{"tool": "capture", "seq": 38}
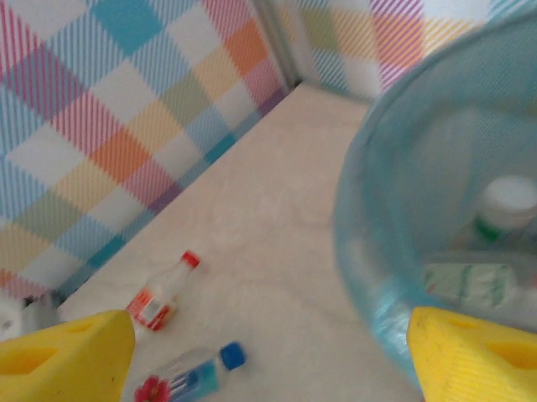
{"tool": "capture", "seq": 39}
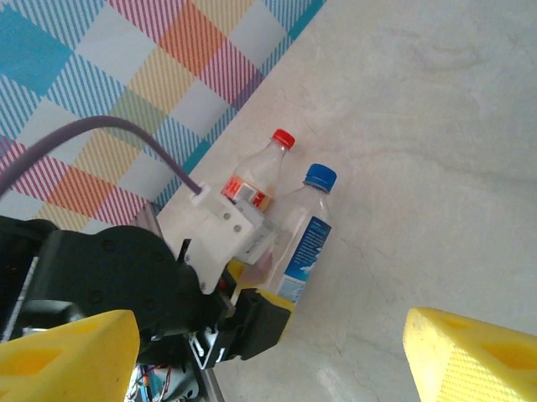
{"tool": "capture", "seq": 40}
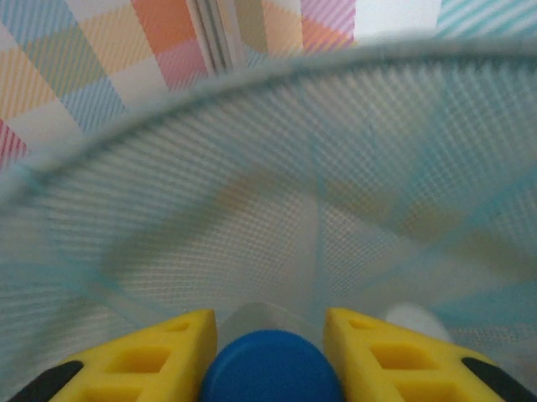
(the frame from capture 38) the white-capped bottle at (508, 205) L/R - Right
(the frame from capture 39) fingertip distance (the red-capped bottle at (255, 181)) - 33.7 cm
